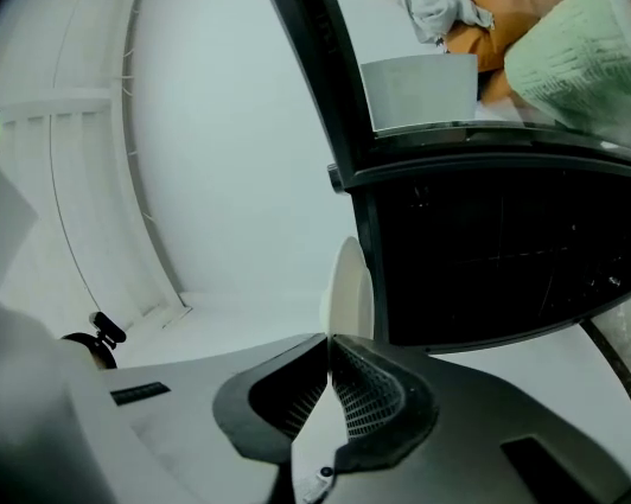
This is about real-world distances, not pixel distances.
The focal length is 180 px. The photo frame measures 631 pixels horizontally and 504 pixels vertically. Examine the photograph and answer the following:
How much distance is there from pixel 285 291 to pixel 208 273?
2.186 feet

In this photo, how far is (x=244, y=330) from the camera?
1.05 metres

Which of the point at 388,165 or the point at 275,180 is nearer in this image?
the point at 388,165

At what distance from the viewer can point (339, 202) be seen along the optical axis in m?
0.78

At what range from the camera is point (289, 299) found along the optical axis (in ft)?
3.57

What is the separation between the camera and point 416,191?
238mm

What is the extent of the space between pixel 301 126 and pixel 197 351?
1.38 meters

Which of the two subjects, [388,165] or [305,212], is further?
[305,212]

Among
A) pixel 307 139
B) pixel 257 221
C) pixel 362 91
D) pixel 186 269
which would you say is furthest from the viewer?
pixel 186 269

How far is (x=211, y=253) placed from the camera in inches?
46.10

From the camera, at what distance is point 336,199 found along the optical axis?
78.1 cm

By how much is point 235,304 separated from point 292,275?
23.39 inches

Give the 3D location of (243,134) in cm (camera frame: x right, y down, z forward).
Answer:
(-37.4, -59.6, 79.3)

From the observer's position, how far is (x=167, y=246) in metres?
1.35

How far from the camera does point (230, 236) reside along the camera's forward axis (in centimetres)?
106.0

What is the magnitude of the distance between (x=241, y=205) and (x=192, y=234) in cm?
53.9

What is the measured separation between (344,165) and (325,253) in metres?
0.74

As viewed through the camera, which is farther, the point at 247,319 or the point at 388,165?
the point at 247,319

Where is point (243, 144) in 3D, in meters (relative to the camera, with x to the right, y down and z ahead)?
(-0.376, -0.551, 0.813)

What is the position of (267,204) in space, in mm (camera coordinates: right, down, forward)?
(-251, -245, 903)

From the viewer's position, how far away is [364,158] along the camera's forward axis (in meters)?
0.16

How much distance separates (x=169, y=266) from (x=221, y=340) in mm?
1013

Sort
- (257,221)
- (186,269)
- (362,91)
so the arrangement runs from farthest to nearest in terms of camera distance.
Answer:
(186,269) → (257,221) → (362,91)
